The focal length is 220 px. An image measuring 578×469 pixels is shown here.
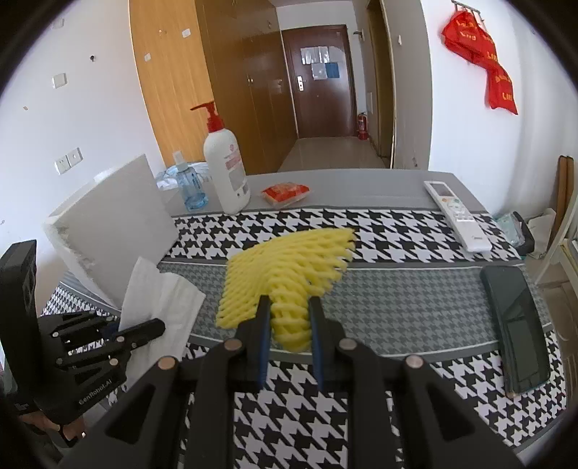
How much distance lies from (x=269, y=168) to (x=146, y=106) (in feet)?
4.54

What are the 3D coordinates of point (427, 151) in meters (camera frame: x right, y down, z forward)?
(0.807, -0.551, 1.027)

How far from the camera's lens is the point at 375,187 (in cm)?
38.4

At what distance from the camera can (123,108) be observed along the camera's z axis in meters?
0.95

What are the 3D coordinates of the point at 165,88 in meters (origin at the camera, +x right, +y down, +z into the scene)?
(-0.849, -1.080, 1.053)

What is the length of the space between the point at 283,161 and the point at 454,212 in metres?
2.67

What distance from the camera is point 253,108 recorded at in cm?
170.2

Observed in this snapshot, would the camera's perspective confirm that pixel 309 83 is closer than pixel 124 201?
No

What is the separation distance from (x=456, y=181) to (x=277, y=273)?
0.48 m

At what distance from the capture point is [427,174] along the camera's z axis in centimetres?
40.6

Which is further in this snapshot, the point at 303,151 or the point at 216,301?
the point at 303,151

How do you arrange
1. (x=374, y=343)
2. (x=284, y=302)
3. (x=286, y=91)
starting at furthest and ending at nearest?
(x=286, y=91) > (x=374, y=343) > (x=284, y=302)

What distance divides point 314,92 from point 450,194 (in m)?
3.56

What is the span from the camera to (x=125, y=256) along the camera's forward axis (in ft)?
0.80

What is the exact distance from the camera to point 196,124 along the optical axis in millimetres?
1239

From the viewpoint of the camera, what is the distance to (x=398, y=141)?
5.188 ft

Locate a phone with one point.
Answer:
(517, 325)

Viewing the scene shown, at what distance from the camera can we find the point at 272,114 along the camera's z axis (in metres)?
2.21
